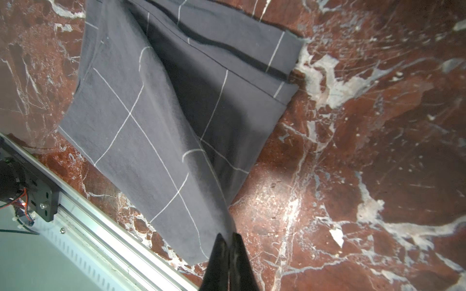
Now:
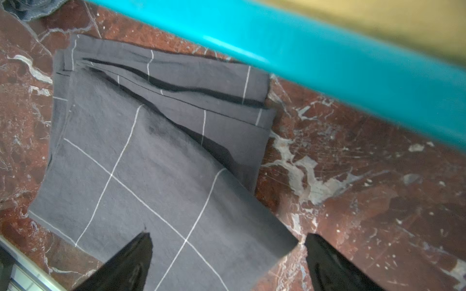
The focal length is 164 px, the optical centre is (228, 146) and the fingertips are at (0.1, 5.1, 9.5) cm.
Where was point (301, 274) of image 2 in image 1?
[314, 183]
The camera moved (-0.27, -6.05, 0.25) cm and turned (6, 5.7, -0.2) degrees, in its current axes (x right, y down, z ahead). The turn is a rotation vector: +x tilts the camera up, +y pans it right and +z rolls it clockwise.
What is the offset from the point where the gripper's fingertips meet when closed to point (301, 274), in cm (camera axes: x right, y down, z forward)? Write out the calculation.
Same point in image 1: (314, 183)
Lens distortion: small
Without the rotation = (314, 183) rotated by (-6, -5.7, 0.2) degrees = (296, 200)
Parallax in y = 200 - 274 = -74 px
Pixels from centre = 200 - 146 = 54 px
Depth = (focal length * move down - pixels from centre * move ahead) / parallax = (164 * (-6.05) - 54 * 0.25) / (-74) = (-992.2 - 13.5) / (-74) = -1005.7 / (-74) = 13.6 cm
Right of the camera ~ 6.1 cm
Down from the camera ~ 10.0 cm
Offset = (right, down, depth) - fingertips = (6.1, 10.0, 13.6) - (0.1, 5.1, 9.5) = (6.0, 4.9, 4.1) cm
Between the fingers? no
